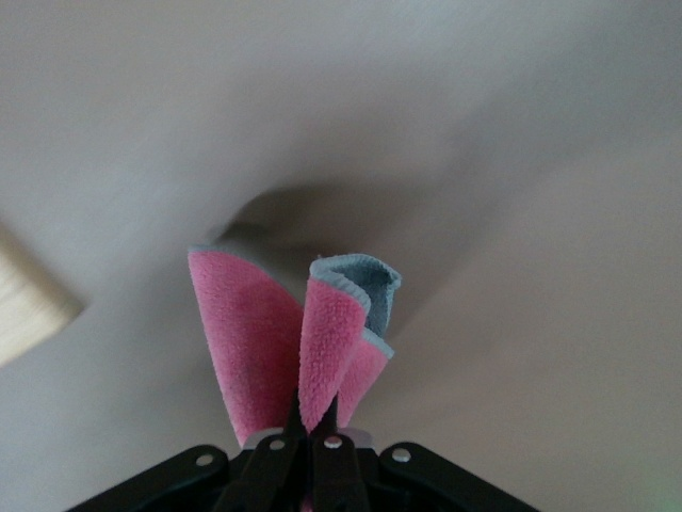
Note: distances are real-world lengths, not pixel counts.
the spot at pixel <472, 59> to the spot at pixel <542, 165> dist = 7.7cm
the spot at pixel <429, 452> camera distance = 11.1cm
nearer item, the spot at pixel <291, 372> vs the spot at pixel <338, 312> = the spot at pixel <338, 312>
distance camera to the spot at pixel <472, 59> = 22.7cm
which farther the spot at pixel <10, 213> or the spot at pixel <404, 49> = the spot at pixel <10, 213>
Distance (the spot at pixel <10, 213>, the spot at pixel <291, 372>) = 25.8cm
